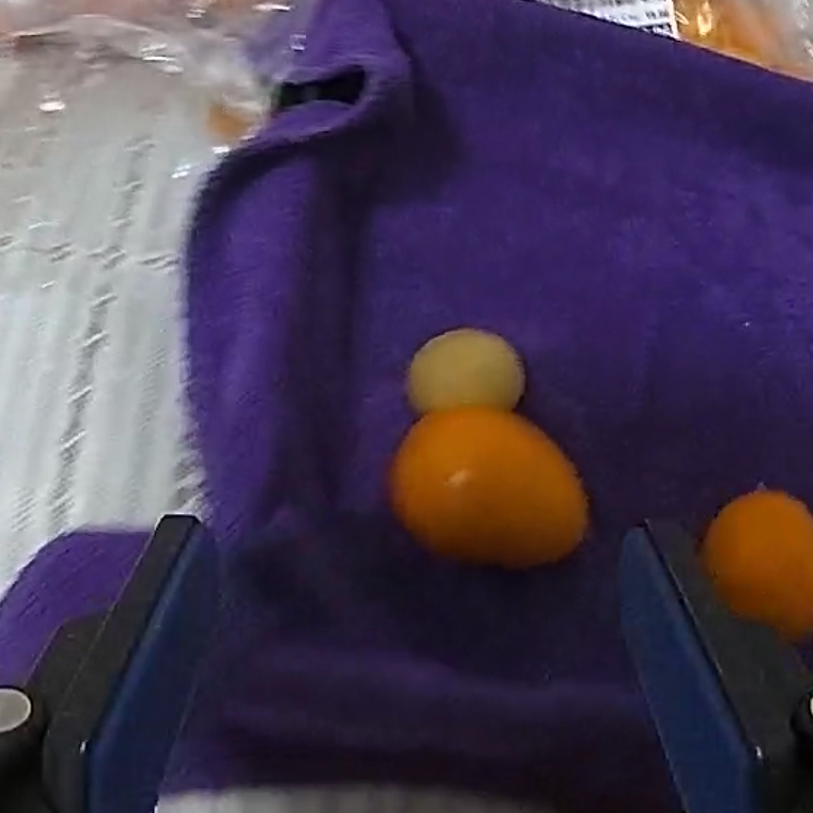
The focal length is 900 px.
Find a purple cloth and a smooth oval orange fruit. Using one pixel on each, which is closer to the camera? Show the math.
Purple cloth: pixel (745, 279), depth ≈ 26.1 cm
Smooth oval orange fruit: pixel (478, 482), depth ≈ 17.0 cm
Depths: 17.0 < 26.1
Closer: smooth oval orange fruit
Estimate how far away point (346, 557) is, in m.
0.171
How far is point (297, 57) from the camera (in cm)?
22.5
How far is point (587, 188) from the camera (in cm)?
26.8
